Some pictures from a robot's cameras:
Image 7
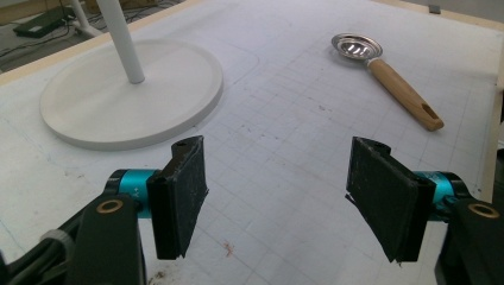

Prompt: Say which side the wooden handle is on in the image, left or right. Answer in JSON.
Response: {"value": "right"}

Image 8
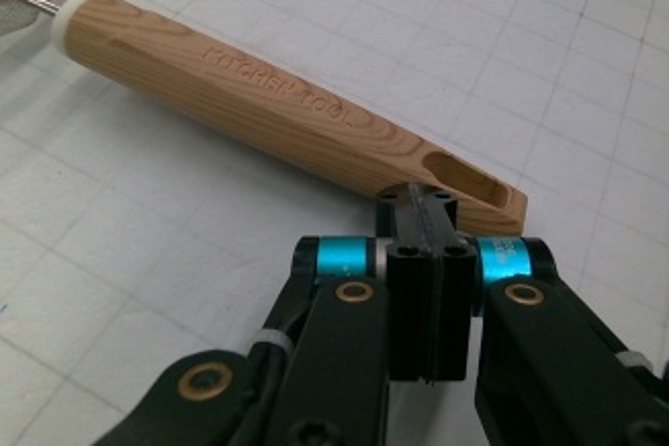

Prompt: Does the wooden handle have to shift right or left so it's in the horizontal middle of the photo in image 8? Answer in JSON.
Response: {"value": "right"}

